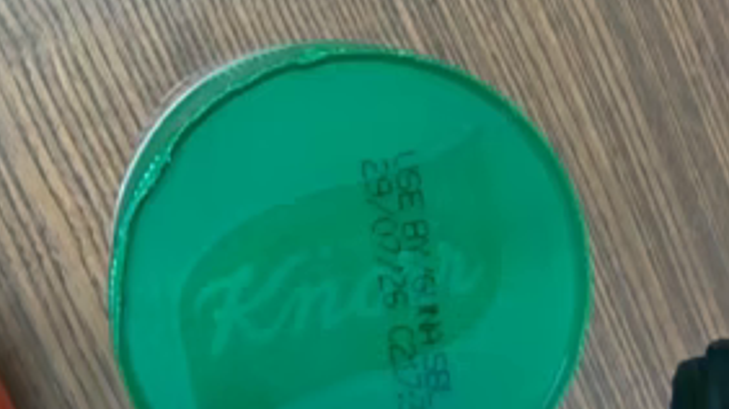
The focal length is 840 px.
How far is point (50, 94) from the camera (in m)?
0.188
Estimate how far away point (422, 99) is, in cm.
11.3
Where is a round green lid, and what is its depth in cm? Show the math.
Pixel: (355, 288)
Edges: (112, 286), (590, 286)
Apparent size = 590 - 112 = 478 px
Real size ≈ 6.6 cm
Depth = focal length · real size / apparent size = 840 · 6.6 / 478 = 11.6 cm
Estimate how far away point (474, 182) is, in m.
0.115
